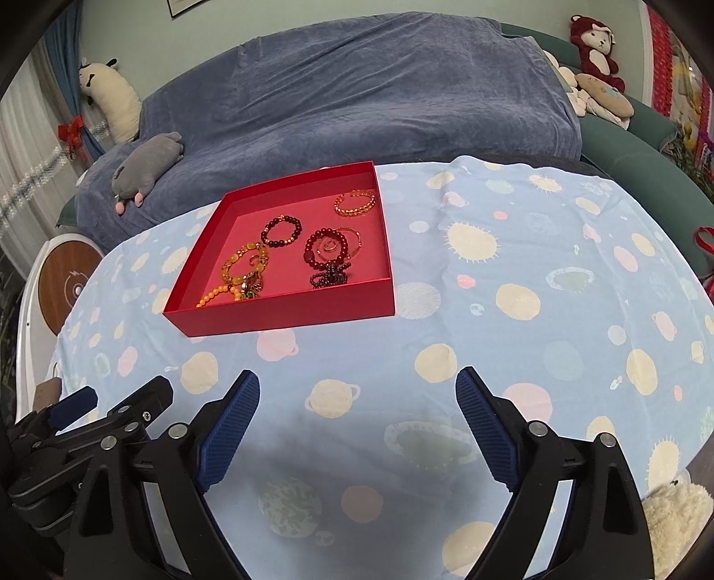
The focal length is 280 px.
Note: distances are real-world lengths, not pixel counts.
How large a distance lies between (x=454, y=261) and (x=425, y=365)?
12.3 centimetres

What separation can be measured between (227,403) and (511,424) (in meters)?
0.087

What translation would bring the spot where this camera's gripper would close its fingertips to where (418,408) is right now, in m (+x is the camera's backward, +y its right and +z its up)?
(-0.068, 0.045, -0.046)

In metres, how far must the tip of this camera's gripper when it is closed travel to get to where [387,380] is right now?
0.094

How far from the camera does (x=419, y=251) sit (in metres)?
0.303

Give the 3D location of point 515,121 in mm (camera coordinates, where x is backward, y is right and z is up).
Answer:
(-741, 581, 661)

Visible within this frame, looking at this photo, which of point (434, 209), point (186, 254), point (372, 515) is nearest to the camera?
point (372, 515)

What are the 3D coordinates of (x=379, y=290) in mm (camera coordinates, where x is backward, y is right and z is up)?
(-225, 17, 8)

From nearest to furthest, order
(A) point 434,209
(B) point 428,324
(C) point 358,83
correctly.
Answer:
(B) point 428,324 → (A) point 434,209 → (C) point 358,83

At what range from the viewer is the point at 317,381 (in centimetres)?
22.5

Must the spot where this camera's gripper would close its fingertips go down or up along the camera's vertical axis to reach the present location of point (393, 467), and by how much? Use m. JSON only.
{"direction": "down", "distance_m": 0.084}

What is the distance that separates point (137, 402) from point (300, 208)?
361mm

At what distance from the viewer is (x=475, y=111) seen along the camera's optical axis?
77.0 centimetres

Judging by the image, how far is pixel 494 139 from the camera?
0.773 metres

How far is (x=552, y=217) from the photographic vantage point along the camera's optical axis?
0.306 meters

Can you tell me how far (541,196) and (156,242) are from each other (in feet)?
2.387

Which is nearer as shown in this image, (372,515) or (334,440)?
(372,515)

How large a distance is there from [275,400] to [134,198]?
4.065 feet

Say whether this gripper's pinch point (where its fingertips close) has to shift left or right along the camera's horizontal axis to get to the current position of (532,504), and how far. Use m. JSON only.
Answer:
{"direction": "right", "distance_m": 0.036}

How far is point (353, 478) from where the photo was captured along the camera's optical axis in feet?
0.559

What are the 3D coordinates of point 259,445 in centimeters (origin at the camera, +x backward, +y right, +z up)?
(-19.6, -8.2, -11.9)

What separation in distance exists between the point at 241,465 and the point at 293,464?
0.160 ft

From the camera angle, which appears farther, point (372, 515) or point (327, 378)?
point (327, 378)

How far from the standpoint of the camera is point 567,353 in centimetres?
19.3

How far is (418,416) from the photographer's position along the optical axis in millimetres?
192

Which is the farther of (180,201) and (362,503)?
(180,201)

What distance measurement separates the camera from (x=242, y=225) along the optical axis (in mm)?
405
